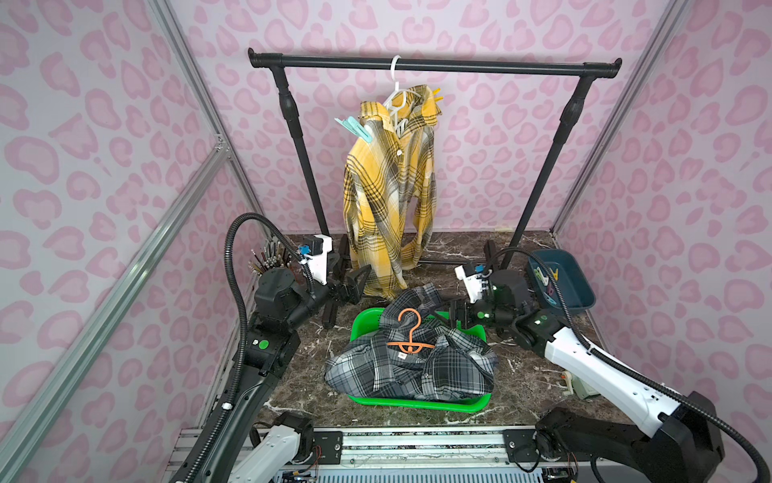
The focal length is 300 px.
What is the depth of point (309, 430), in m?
0.675
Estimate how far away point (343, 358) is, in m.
0.754
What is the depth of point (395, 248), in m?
0.774
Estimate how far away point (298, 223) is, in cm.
124.7
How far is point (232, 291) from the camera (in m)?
0.430
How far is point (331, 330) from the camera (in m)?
0.966
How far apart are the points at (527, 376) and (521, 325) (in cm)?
38.1
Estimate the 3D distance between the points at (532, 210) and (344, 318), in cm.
65.2
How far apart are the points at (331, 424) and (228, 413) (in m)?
0.432
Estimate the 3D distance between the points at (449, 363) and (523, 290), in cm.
28.3
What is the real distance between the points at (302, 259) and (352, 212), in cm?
14.7
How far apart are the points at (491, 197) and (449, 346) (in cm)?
64.9
